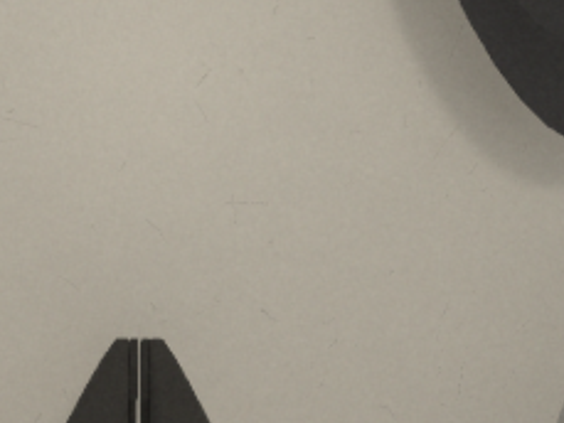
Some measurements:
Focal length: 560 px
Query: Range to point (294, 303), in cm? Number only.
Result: 16.3
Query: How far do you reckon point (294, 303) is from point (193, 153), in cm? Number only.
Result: 5.4
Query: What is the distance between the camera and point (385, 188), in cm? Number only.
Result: 17.1
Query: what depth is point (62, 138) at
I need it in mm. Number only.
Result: 126
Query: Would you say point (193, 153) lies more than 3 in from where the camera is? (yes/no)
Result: Yes
